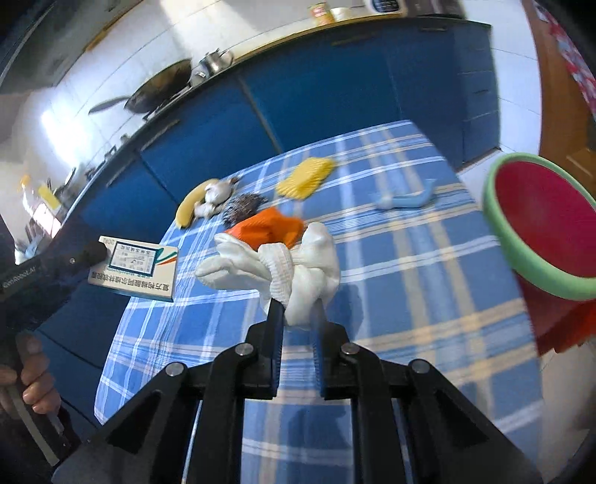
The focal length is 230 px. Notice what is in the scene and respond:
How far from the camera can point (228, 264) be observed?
11.0 centimetres

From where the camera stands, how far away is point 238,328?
0.693ft

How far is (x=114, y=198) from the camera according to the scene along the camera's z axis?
0.596 m

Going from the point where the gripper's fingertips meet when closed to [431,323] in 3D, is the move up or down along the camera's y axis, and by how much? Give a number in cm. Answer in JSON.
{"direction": "down", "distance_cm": 2.0}

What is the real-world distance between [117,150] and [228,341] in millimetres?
696

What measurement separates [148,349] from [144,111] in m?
0.861

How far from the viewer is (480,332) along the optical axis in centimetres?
11.6

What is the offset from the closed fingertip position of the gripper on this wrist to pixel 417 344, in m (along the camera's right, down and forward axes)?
(0.085, 0.034, 0.007)

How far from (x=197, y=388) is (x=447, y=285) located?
18.0 centimetres

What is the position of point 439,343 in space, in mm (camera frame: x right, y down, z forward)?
(101, 69, 128)

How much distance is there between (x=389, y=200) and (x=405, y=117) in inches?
27.79

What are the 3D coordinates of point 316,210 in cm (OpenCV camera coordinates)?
(2.4, -4.5, 28.3)

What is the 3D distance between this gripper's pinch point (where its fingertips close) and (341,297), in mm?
71

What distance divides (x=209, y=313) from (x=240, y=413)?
0.683 ft

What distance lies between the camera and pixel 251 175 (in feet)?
1.457

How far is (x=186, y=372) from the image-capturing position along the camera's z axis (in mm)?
62

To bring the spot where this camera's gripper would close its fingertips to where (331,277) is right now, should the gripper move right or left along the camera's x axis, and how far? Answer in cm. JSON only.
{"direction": "right", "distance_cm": 1.8}

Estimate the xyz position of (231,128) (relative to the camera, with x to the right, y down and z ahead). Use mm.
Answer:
(-191, -350, 593)

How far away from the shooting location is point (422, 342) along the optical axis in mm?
135

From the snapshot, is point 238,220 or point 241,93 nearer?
point 238,220

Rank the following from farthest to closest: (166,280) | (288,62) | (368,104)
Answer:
(368,104)
(288,62)
(166,280)

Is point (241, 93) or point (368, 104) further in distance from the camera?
point (368, 104)

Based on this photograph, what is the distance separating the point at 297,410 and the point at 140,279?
0.169 m

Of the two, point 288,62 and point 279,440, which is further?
point 288,62

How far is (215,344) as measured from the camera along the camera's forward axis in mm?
209

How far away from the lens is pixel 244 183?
1.419 ft

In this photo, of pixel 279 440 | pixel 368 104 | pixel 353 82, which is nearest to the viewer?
pixel 279 440
